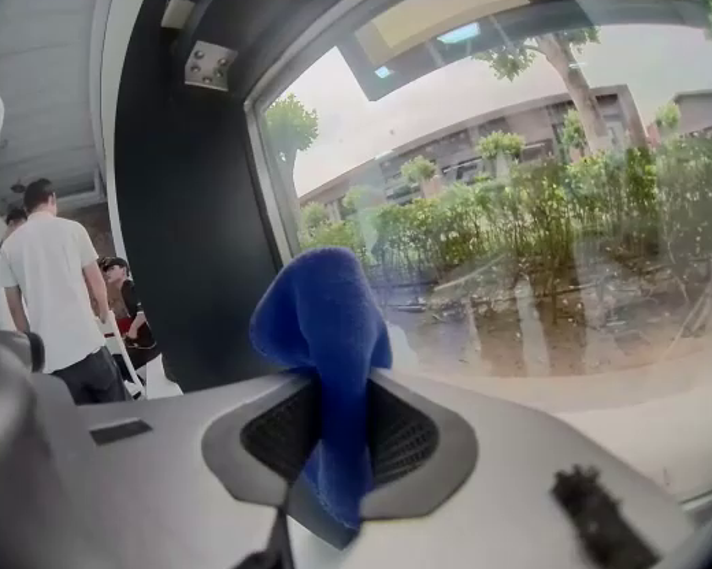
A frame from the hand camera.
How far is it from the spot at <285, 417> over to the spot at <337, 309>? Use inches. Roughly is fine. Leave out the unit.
2
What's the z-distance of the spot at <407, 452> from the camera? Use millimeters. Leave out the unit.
69
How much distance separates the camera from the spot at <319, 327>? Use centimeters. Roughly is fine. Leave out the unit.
10
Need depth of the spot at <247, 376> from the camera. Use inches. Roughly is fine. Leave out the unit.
7
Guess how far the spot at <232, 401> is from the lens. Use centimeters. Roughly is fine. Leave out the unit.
6
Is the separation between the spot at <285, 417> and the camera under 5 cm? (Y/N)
N
